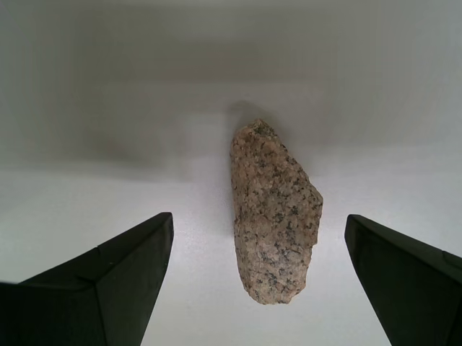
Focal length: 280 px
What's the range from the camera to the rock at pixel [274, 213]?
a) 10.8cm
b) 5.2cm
a
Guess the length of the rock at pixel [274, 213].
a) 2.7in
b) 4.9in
a
